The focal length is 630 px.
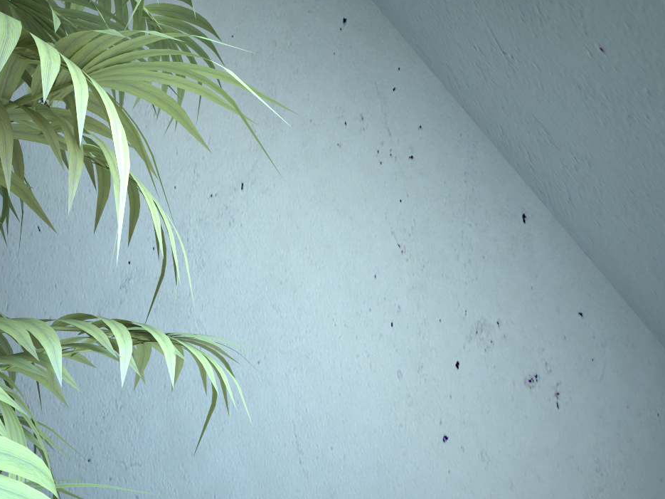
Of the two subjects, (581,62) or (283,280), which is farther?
(283,280)

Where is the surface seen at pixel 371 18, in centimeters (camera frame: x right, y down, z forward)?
(9, -54, 147)

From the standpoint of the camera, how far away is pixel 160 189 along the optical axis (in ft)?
4.66

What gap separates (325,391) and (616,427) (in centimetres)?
67

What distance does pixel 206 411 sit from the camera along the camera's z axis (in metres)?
1.40

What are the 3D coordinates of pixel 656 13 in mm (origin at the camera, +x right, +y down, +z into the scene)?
(404, -294, 788)

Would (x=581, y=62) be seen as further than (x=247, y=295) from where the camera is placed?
No

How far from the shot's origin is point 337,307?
1.43 m

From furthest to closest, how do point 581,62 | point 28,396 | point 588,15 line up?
point 28,396
point 581,62
point 588,15

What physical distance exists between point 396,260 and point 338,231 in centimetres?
15

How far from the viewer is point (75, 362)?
4.55 feet

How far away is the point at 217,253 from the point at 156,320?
0.20m

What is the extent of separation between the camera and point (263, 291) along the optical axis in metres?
1.42

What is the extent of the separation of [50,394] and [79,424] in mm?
92

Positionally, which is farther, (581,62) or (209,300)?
(209,300)

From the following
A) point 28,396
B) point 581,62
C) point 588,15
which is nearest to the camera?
point 588,15

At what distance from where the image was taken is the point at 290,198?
1.44m

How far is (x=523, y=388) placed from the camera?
1.44 m

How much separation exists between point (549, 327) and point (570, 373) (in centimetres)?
11

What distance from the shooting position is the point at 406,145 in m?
1.46

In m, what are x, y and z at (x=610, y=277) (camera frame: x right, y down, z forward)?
(0.63, 0.06, 1.45)

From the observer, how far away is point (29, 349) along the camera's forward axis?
1.33ft

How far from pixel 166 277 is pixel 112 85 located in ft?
3.42
